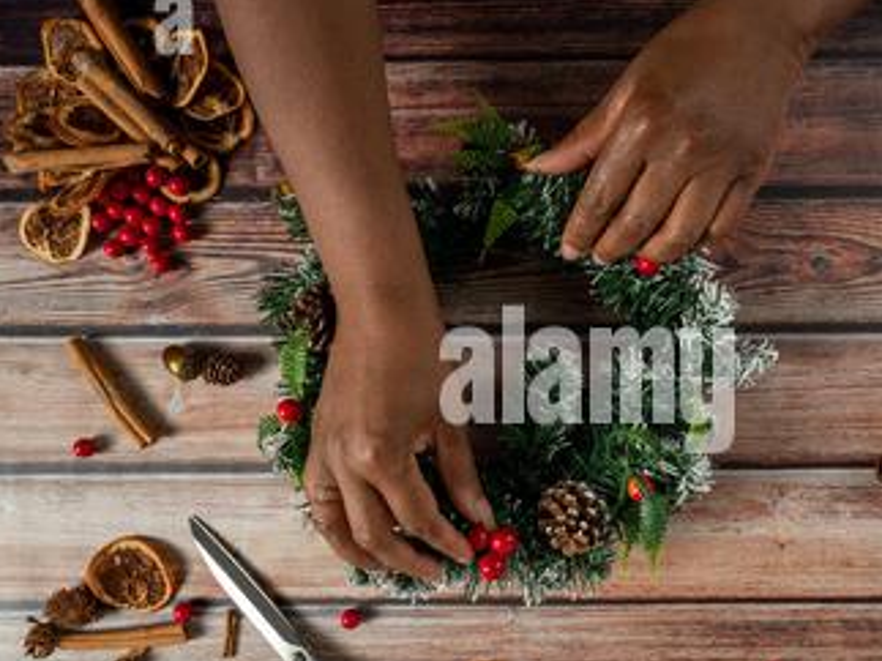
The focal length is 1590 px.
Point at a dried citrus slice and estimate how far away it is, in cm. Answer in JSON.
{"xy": [132, 574], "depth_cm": 97.5}
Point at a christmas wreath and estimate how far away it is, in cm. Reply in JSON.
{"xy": [533, 462], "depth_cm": 91.2}
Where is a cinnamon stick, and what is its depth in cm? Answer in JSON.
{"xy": [77, 157], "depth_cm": 93.3}
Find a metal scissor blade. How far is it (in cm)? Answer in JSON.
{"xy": [249, 594], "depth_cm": 96.0}
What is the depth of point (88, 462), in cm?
97.5
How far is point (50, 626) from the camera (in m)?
0.977
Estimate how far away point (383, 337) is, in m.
0.828
